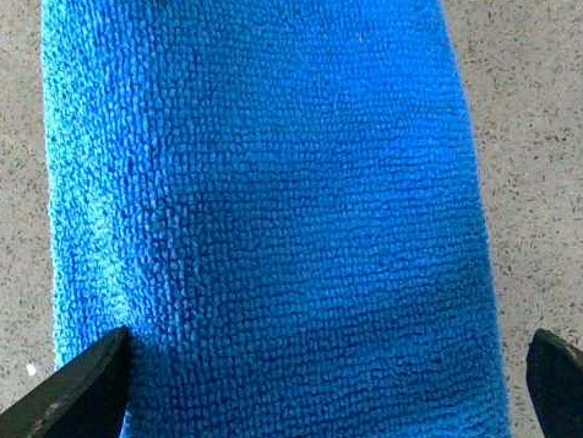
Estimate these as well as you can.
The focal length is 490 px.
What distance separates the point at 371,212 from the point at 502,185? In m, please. 0.169 meters
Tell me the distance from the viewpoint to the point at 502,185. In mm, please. 253 millimeters
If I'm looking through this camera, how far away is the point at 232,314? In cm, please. 9.5 centimeters
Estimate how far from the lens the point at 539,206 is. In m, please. 0.246 meters
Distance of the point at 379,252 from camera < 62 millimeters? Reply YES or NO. NO
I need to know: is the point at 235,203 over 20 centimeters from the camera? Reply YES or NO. NO
